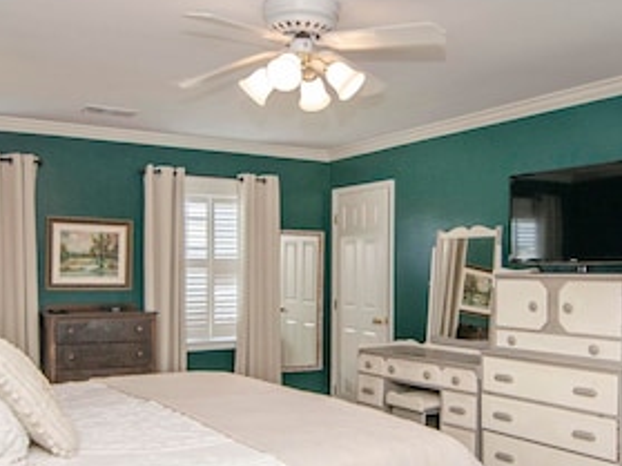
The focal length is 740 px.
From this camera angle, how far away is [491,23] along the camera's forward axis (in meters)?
3.34

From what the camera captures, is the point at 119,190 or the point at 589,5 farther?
the point at 119,190

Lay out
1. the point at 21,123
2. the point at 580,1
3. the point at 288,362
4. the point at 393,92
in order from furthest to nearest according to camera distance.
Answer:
the point at 288,362
the point at 21,123
the point at 393,92
the point at 580,1

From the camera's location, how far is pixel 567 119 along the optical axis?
15.6 ft

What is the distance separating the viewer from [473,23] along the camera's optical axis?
334 centimetres

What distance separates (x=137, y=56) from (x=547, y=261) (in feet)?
8.69

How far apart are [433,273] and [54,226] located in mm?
2897

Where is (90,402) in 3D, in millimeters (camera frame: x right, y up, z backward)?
(-958, -738, -3168)

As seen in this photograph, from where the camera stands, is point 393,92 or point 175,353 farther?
point 175,353

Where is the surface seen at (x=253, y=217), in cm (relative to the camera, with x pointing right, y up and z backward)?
(-50, 13, -640)

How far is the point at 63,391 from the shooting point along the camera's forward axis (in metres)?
3.47

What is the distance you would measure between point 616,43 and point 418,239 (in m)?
2.47

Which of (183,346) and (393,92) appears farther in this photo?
(183,346)

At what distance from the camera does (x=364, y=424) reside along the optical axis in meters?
2.69

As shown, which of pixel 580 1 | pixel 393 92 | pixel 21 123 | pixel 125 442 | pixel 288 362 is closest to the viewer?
pixel 125 442

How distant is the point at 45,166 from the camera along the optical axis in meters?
5.62

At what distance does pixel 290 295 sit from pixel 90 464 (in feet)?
15.5

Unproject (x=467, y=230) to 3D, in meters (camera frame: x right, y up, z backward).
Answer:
(1.11, 0.01, -5.31)

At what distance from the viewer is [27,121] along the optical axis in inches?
217

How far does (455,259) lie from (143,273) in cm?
248

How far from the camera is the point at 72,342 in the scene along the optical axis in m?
5.19

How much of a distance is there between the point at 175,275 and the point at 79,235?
811mm

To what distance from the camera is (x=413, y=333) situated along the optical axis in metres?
5.82
